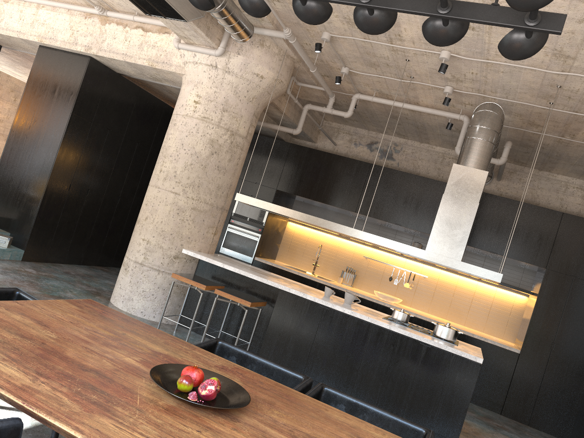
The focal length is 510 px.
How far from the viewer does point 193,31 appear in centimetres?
562

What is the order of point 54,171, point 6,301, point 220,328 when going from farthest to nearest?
point 54,171 > point 220,328 > point 6,301

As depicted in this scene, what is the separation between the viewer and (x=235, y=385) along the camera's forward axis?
2.26 meters

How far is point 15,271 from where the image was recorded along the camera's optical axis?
20.8 ft

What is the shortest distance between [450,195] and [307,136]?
4.31 meters

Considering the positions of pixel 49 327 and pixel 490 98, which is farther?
pixel 490 98

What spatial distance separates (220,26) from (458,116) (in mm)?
3261

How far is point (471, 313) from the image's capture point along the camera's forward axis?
840 centimetres

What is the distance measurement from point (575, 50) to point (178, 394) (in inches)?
170

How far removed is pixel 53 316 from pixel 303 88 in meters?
5.82

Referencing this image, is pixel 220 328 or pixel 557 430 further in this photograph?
pixel 557 430

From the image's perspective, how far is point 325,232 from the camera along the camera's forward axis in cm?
941

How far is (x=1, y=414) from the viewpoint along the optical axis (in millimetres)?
2936

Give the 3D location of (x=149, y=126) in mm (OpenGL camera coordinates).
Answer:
(-2434, 1585, -8650)

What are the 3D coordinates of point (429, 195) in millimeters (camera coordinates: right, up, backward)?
(2141, 369, -7895)

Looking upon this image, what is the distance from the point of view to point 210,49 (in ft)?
19.2

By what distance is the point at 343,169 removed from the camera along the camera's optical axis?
8.41m

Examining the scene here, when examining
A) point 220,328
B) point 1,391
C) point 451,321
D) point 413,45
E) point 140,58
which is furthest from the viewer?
point 451,321

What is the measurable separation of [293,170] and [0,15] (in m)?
5.07

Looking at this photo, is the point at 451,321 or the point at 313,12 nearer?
the point at 313,12

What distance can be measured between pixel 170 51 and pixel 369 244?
15.6ft

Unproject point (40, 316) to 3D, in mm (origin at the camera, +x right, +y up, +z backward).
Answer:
(-1226, -476, -2462)

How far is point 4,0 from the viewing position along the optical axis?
761cm
